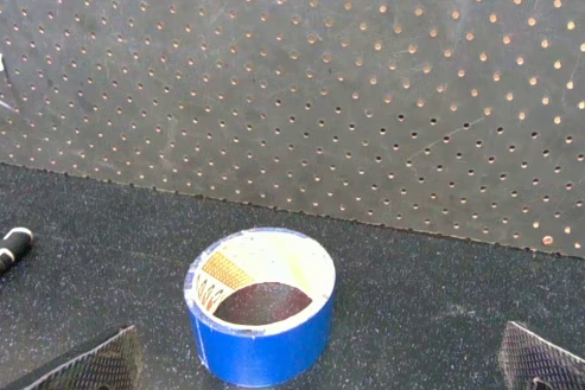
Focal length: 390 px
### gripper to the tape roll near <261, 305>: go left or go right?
Left

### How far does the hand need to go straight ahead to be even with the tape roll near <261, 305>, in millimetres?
137 mm

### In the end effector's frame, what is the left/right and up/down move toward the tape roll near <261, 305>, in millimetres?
Left: 46 mm, then down: 115 mm

